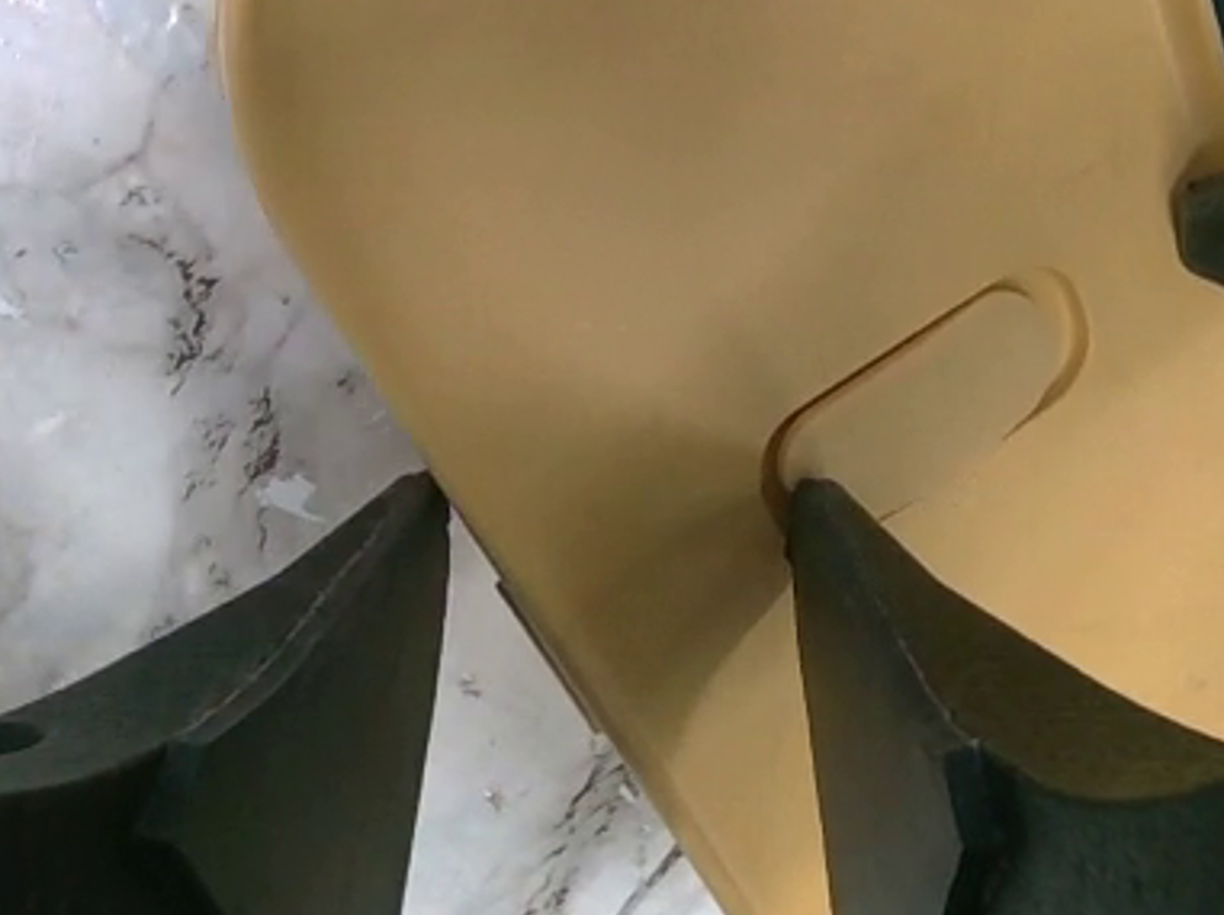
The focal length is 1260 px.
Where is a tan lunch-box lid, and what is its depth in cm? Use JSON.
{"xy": [701, 43], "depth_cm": 12.8}
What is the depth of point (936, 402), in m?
0.150
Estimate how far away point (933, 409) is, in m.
0.150
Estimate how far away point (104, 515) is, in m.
0.169
